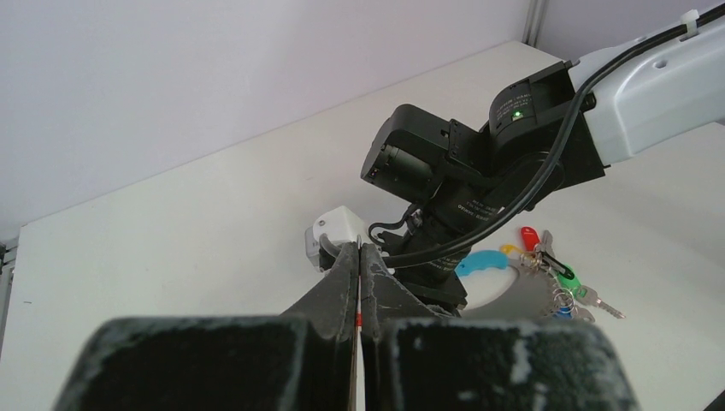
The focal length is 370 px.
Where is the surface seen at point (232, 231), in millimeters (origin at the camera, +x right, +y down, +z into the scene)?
(-199, 34, 548)

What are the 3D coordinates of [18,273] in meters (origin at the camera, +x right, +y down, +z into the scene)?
(-0.499, 0.093, 0.525)

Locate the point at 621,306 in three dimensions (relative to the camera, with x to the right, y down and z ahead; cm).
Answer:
(29.5, 11.3, 42.0)

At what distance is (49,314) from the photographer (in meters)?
0.47

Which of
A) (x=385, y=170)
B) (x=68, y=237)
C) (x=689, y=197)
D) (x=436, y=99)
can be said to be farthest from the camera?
(x=436, y=99)

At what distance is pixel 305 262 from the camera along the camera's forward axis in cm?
50.0

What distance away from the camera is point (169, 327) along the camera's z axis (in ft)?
0.11

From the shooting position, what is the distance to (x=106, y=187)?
62.2 cm

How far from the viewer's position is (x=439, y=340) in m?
0.03

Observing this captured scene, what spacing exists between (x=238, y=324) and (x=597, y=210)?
1.950 ft

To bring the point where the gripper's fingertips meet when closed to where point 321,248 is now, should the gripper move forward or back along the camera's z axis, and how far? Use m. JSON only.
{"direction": "forward", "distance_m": 0.156}

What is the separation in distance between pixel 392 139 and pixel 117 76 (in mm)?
485

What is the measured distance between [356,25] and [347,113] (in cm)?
16.2

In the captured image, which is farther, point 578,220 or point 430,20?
point 430,20

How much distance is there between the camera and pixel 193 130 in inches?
25.14

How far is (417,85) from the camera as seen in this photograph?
795mm

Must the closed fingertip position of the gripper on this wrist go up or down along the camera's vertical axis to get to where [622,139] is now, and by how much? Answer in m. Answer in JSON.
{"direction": "up", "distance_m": 0.059}

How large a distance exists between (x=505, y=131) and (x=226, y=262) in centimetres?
40.9

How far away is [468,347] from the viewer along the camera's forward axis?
0.03 meters

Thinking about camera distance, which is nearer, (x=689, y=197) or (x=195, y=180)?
(x=689, y=197)

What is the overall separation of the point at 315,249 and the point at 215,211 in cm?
33.4

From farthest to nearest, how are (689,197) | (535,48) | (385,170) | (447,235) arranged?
1. (535,48)
2. (689,197)
3. (447,235)
4. (385,170)

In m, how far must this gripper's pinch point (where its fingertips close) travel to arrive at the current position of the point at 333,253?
0.15

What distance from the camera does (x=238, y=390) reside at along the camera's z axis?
0.03 meters

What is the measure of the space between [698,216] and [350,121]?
563 mm

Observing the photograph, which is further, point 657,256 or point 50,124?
point 50,124

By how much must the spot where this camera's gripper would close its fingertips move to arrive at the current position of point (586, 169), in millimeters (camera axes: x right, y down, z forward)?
(147, -43, 91)
